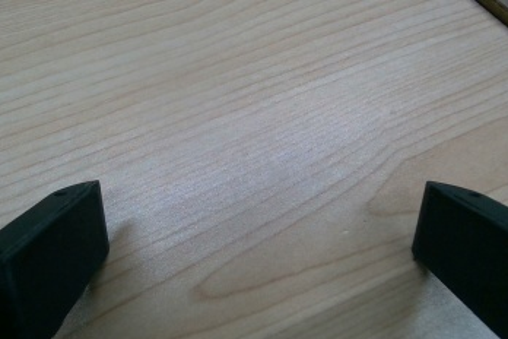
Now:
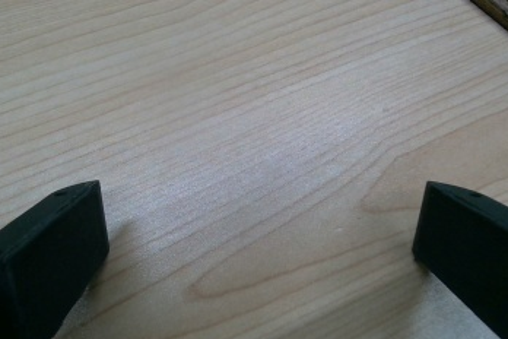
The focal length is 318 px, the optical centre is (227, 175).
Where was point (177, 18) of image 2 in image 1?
[184, 18]
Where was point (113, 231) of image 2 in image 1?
[118, 231]
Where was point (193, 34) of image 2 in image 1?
[200, 34]
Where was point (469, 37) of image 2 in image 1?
[477, 40]
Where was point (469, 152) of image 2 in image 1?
[477, 156]
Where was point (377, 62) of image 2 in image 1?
[384, 64]
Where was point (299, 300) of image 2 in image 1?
[305, 302]
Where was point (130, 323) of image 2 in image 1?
[135, 323]
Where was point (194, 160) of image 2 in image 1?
[201, 160]
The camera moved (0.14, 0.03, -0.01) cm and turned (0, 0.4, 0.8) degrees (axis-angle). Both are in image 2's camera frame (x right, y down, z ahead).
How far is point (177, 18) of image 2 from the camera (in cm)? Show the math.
In image 1: (184, 18)
Lens distortion: small
Without the rotation = (184, 18) rotated by (0, -0.4, -0.8) degrees = (180, 18)
Parallax in x = 180 − 177 = 3 px, too small to triangulate
Estimated depth ≈ 14.2 cm
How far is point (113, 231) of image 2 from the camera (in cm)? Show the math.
In image 1: (118, 231)
Lens distortion: small
Without the rotation = (118, 231) rotated by (0, -0.4, -0.8) degrees = (116, 233)
Parallax in x = 116 − 113 = 3 px, too small to triangulate
Estimated depth ≈ 9.9 cm
